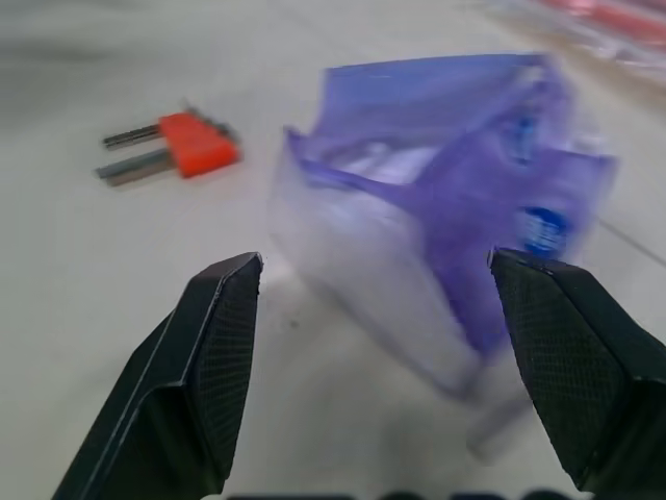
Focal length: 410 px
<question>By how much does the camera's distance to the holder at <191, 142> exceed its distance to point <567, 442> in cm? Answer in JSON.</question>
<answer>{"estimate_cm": 14.1}</answer>
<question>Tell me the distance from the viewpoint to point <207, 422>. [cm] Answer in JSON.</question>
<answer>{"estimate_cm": 6.4}</answer>
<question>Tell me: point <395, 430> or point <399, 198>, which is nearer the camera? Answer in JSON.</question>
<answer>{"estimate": "point <399, 198>"}</answer>
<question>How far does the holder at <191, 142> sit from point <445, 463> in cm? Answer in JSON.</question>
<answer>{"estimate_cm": 18.4}</answer>
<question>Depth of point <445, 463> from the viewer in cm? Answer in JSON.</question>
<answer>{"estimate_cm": 12.9}</answer>
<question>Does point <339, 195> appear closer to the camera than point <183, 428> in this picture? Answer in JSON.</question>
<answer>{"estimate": false}</answer>
